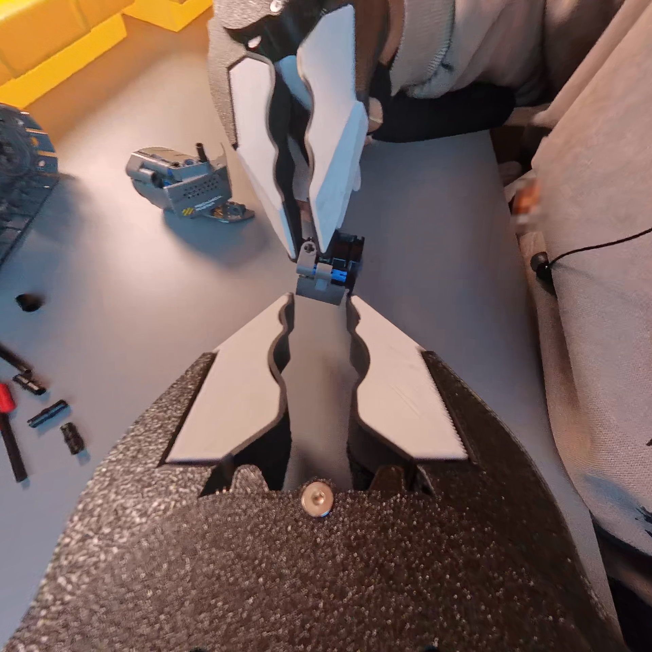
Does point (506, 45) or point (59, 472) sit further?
point (506, 45)

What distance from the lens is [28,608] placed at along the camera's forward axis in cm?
11.5

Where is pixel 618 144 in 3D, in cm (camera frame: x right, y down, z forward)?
(14.6, -9.0, 13.6)

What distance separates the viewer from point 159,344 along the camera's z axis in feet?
0.532

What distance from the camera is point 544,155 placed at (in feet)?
0.592

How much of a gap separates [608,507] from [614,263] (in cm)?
12.5

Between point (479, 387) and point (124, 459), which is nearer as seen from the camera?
point (124, 459)

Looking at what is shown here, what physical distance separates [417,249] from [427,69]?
14.4 cm

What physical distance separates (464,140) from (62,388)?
36.9 centimetres

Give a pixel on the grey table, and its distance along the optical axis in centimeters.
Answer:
(141,282), 17.6 centimeters

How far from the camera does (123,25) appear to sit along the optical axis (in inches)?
10.34

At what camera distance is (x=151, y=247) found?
0.612ft

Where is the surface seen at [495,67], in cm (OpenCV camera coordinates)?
(15.3, -23.2, 24.6)

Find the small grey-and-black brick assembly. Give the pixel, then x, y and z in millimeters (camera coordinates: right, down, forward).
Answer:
(326, 273), at (0, -25, 130)

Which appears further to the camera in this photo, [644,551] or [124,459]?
[644,551]

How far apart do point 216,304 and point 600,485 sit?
0.236 m

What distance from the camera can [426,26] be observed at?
191 mm

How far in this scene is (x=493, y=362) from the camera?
0.592 ft

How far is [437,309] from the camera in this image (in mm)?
192
